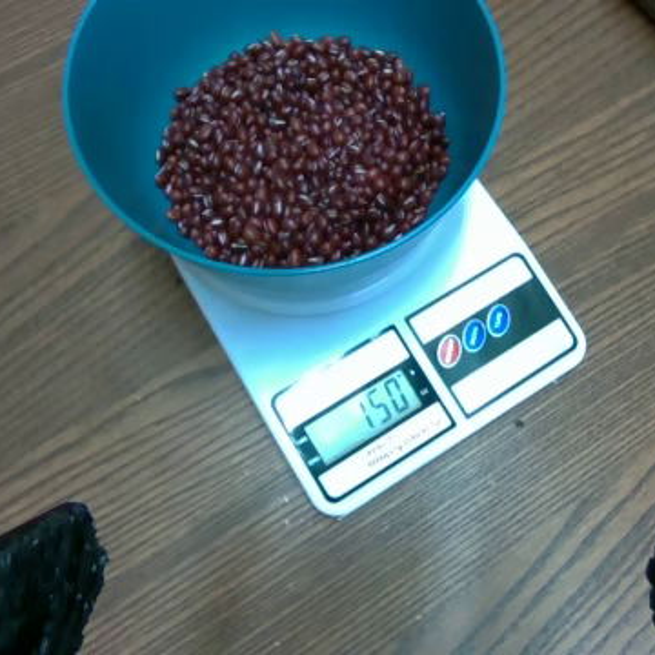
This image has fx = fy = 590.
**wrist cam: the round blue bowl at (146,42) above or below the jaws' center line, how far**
Up by 7.2 centimetres.

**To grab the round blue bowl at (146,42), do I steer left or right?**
Left.

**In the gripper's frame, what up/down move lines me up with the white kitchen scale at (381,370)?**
Down by 6.7 centimetres.

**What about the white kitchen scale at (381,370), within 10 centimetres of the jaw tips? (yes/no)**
No.

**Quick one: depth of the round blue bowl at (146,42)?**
25.5 centimetres.

